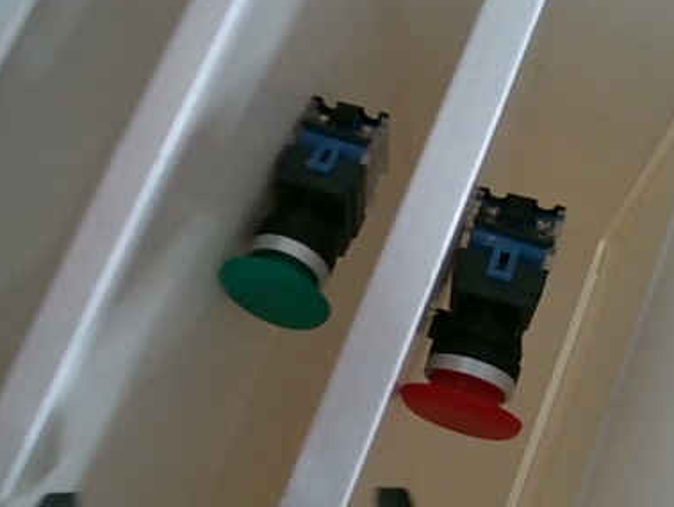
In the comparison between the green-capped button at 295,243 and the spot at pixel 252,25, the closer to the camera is the spot at pixel 252,25.
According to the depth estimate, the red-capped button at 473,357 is 22.2 centimetres from the camera.
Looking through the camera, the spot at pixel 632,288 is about 29.1 centimetres away.
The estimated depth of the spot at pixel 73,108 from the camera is 21.0 centimetres.
